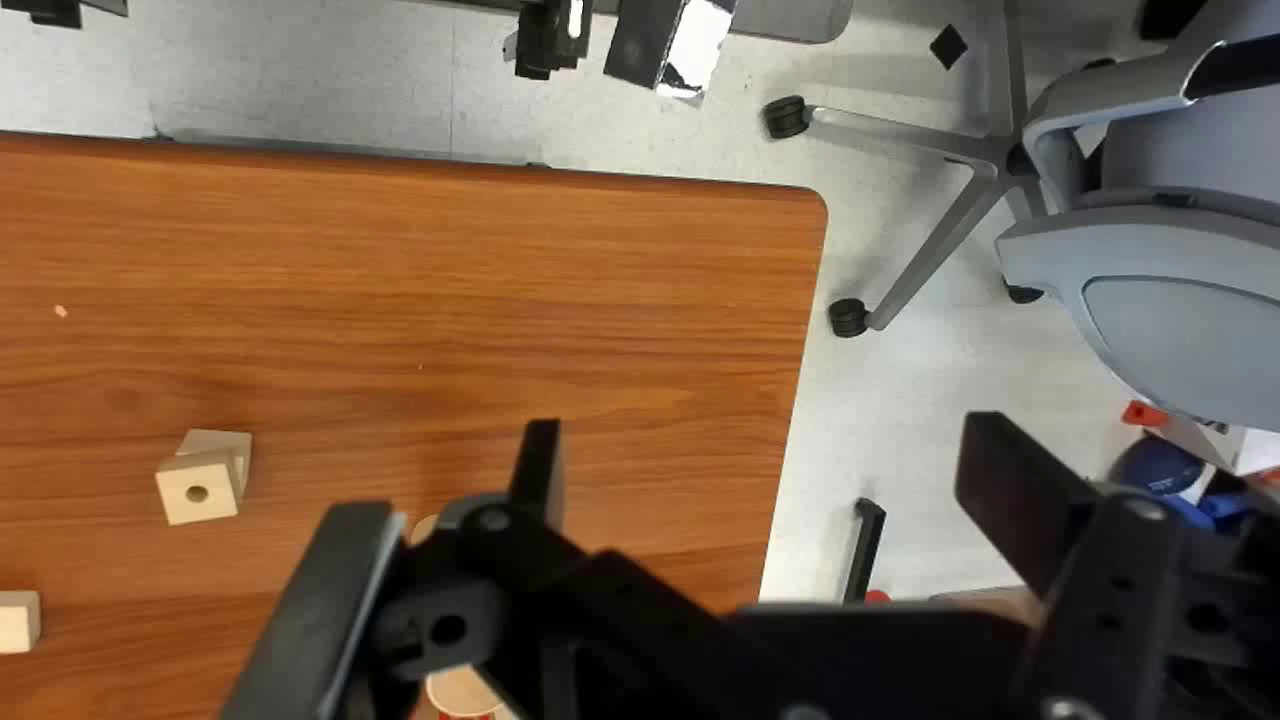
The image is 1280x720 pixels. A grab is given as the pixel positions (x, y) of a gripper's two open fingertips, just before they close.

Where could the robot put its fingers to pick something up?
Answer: [[195, 398], [236, 523]]

